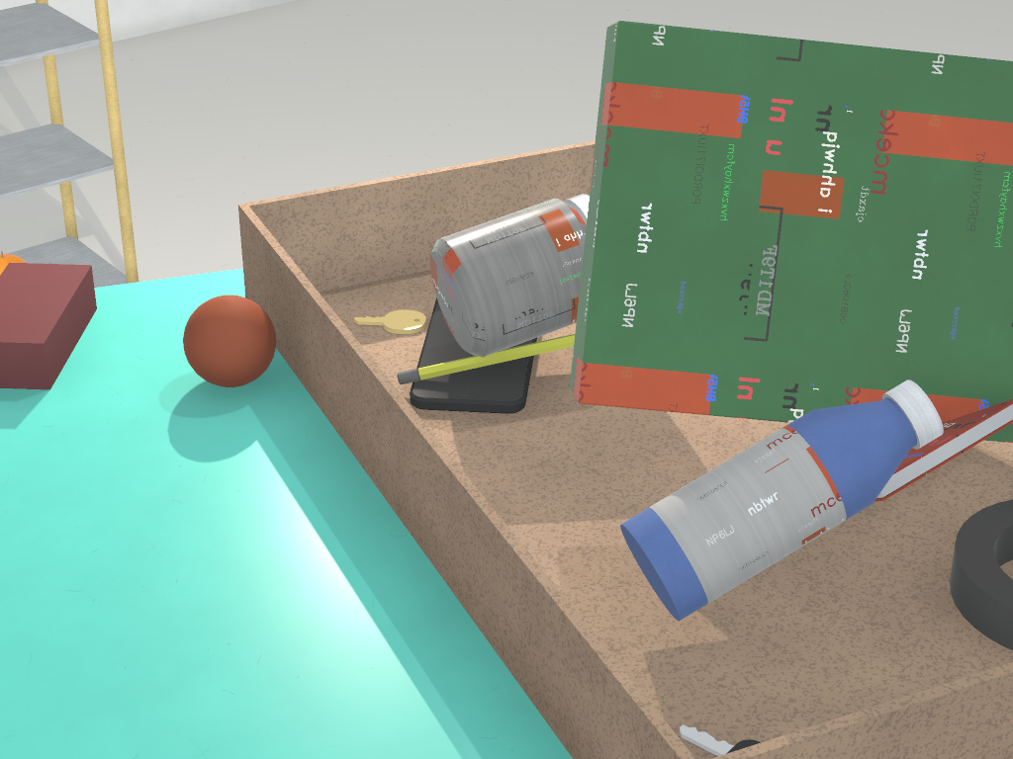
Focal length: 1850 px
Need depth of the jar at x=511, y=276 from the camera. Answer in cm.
Roughly 109.2 cm from the viewpoint.
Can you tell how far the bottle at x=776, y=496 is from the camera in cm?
About 82.5 cm.
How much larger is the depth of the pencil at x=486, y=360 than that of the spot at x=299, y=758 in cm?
Something like 27.4 cm.
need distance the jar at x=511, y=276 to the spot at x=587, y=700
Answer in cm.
The distance is about 34.5 cm.
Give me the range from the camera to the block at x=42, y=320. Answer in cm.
Roughly 115.1 cm.
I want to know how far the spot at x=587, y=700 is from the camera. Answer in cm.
81.4 cm, roughly.
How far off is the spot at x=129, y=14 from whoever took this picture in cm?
The depth is 377.6 cm.
